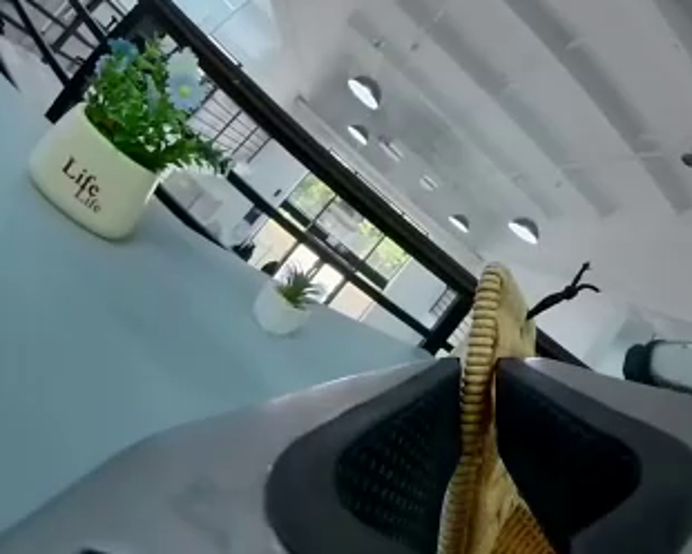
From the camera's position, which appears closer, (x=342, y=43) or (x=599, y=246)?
(x=599, y=246)

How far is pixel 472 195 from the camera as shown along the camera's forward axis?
21.435ft

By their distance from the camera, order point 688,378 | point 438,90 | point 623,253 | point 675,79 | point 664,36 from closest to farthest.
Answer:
point 688,378, point 664,36, point 675,79, point 623,253, point 438,90

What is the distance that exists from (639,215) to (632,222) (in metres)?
0.152

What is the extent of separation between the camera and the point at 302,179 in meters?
8.099

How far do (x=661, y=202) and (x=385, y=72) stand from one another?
525.4cm

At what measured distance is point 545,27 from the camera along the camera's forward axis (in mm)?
2401

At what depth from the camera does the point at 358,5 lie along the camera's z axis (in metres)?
4.350

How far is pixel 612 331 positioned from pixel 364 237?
18.706 ft

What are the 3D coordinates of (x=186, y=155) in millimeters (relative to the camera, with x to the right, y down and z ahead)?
(-166, -113, 336)

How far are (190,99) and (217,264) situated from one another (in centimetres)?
25.5

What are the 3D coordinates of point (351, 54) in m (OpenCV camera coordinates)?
(-0.137, -4.039, 5.531)

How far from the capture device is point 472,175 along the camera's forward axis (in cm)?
615.2

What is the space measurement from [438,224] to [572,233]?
120.62 inches

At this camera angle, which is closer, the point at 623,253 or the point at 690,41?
the point at 690,41

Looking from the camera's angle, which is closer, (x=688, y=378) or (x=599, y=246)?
(x=688, y=378)

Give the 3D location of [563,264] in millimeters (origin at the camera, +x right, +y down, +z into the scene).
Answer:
(3598, -67, 4927)

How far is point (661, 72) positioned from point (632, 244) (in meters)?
2.740

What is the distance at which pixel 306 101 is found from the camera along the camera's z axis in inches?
275.63

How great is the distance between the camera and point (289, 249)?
8055 mm

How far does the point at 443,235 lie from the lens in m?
7.496

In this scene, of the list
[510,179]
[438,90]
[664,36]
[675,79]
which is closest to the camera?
[664,36]

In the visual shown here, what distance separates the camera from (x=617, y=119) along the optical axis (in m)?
2.624
